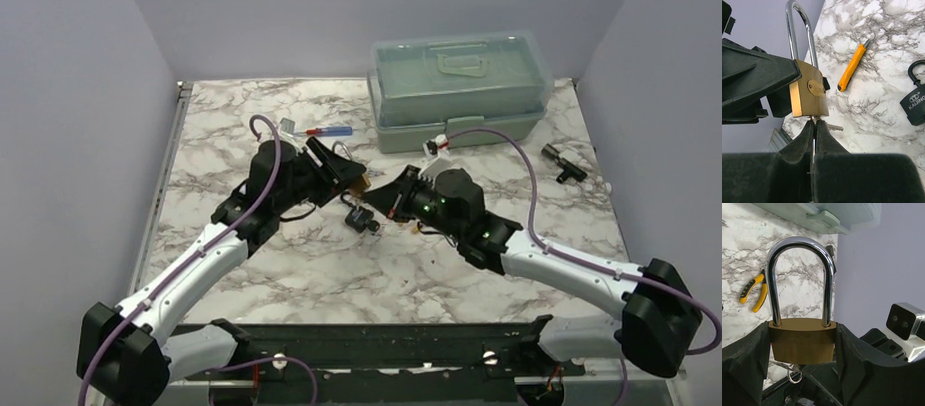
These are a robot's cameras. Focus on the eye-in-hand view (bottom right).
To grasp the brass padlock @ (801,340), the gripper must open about 4.6 centimetres.
